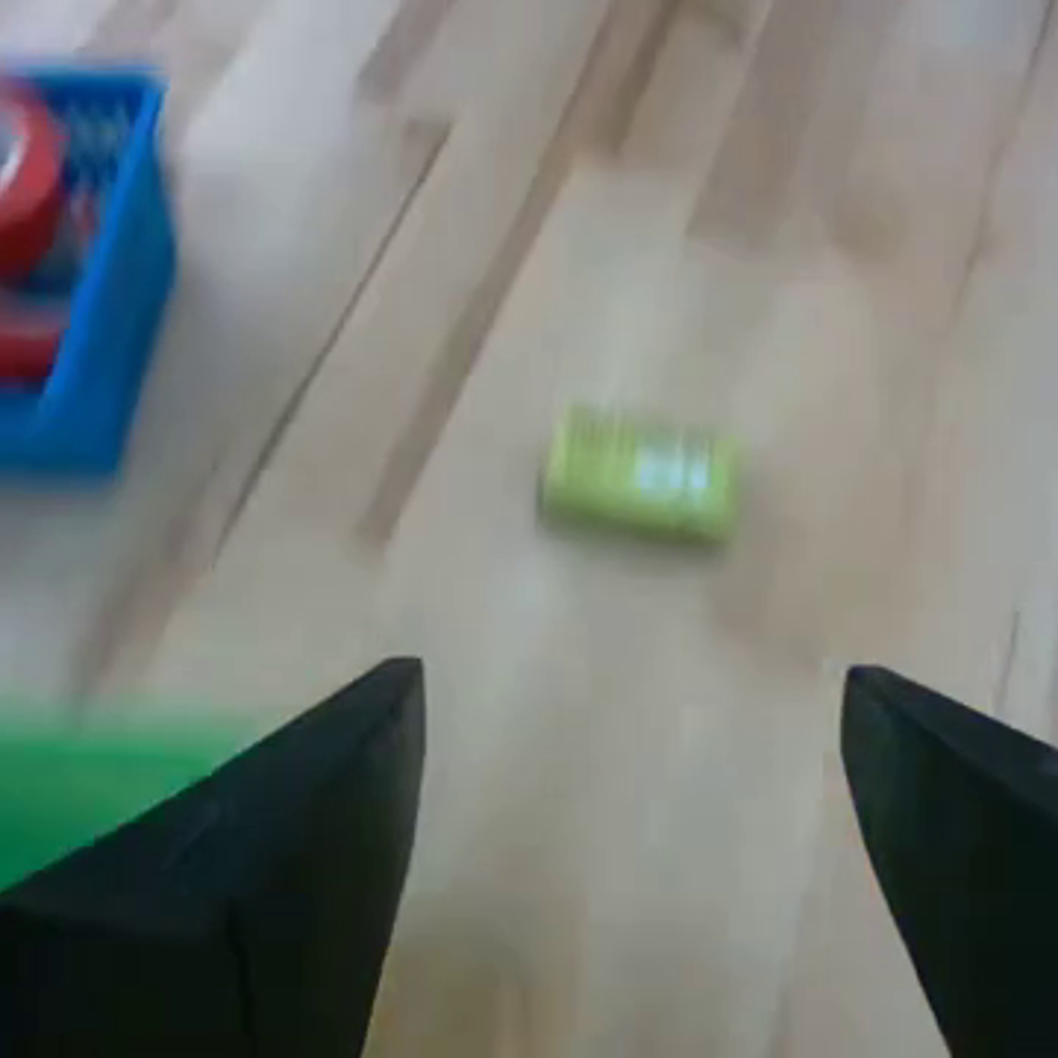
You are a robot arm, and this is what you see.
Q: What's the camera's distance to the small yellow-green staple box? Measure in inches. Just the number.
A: 9.8
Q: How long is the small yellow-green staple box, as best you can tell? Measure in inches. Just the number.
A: 2.0
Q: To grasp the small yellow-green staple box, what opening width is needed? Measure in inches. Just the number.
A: 1.2
